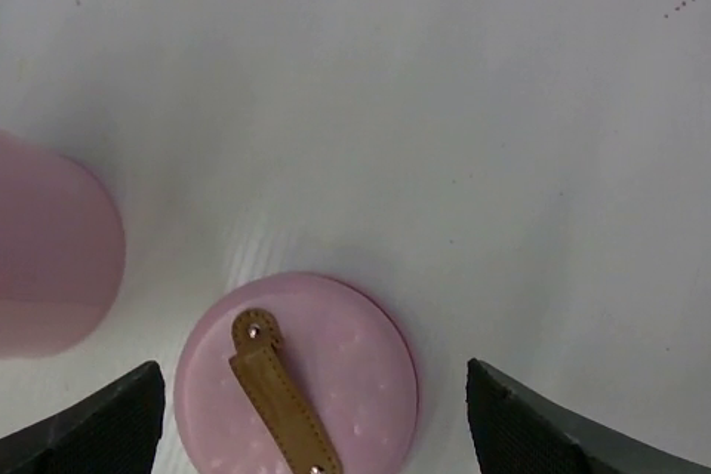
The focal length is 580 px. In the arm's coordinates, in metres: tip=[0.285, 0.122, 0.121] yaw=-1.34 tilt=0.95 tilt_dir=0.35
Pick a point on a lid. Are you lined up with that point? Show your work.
Lid: pixel (351, 371)
Where the gripper would land if lowered straight down: (350, 363)
Error right in the image ≈ 0.000 m
Error up in the image ≈ -0.003 m
Image right, in the arm's axes = (cos(yaw), sin(yaw)) = (cos(-1.34), sin(-1.34)) = (0.229, -0.973)
Image up, in the arm's axes = (-sin(yaw), cos(yaw)) = (0.973, 0.229)
Move = error right * image right + error up * image up = 0.000 * (0.229, -0.973) + (-0.003) * (0.973, 0.229) = (-0.003, -0.001) m
New position = tip + move = (0.285, 0.122) + (-0.003, -0.001) = (0.282, 0.121) m
Distance to move = sqrt((-0.003)^2 + (-0.001)^2) = 0.003 m
Lined up (within 0.02 m)? 0.003 < 0.02, so yes
